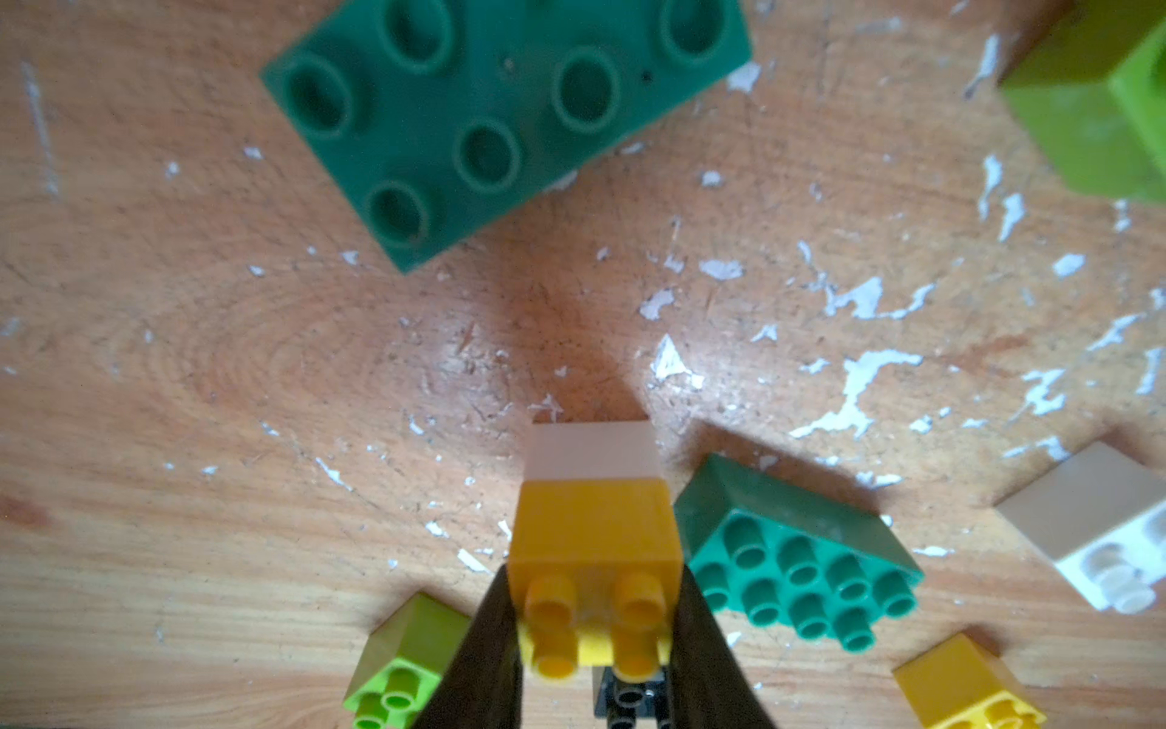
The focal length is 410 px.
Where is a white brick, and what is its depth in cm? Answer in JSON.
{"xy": [589, 451], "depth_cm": 9.7}
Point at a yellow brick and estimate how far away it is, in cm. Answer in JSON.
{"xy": [593, 542], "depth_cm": 7.7}
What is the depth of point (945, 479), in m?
0.122
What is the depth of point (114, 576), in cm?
12.5
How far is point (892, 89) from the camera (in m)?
0.077
